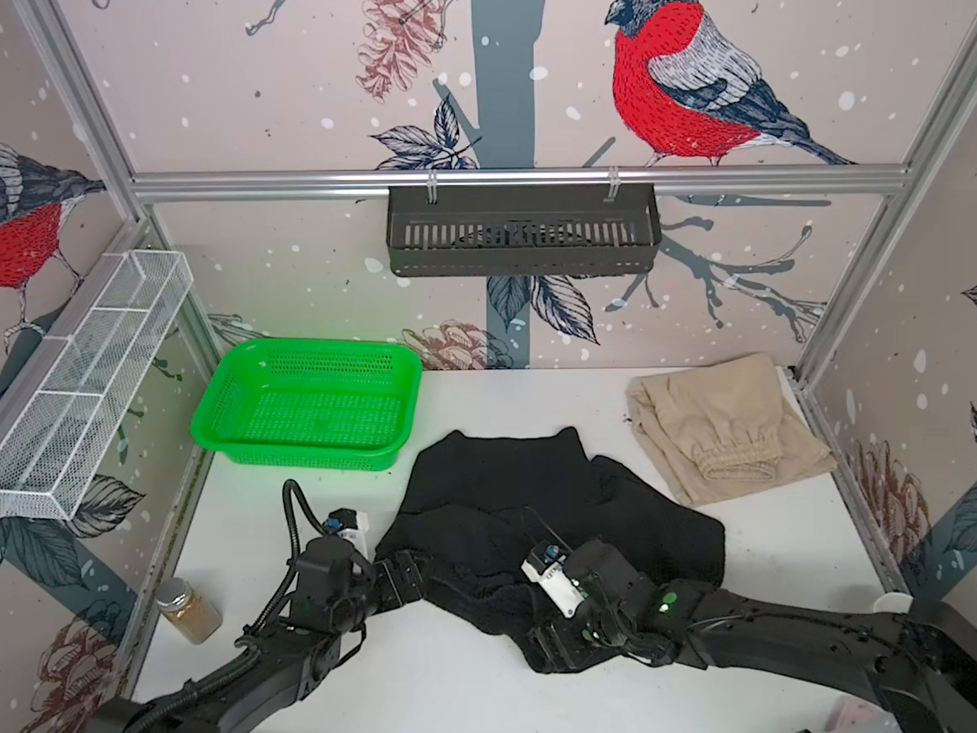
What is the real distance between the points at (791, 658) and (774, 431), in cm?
62.6
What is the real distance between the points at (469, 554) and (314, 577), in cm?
30.6
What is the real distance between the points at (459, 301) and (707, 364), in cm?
50.7
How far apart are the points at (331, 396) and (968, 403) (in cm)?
102.2
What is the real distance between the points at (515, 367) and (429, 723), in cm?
69.1
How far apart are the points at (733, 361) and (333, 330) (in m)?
0.781
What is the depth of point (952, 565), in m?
0.879
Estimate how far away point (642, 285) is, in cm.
113.0
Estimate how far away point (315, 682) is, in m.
0.655
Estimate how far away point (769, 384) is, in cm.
114.0
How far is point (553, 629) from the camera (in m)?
0.746
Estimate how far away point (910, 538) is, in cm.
97.1
